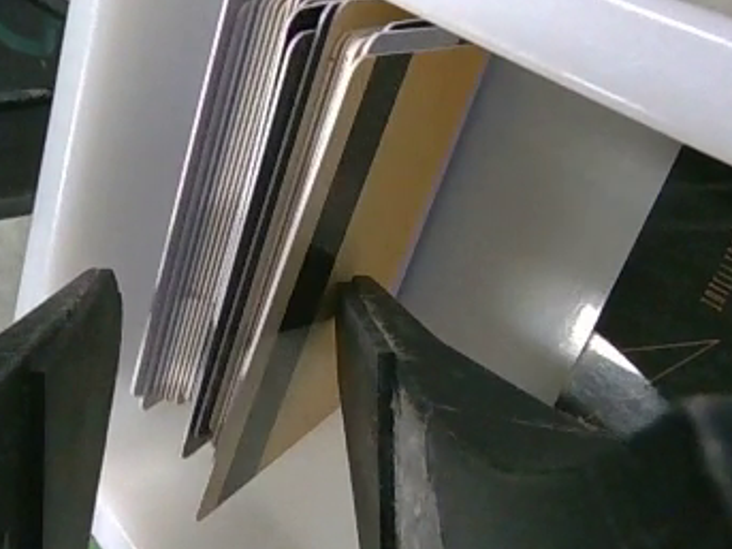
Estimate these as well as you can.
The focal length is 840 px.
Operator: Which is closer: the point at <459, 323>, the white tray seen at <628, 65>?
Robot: the white tray seen at <628, 65>
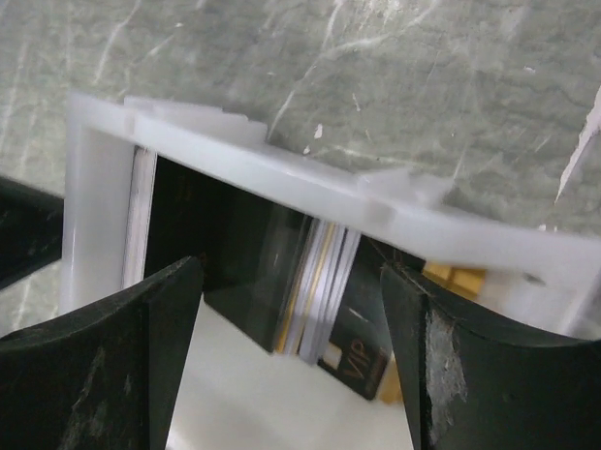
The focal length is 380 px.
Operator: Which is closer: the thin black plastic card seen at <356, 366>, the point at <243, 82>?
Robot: the thin black plastic card seen at <356, 366>
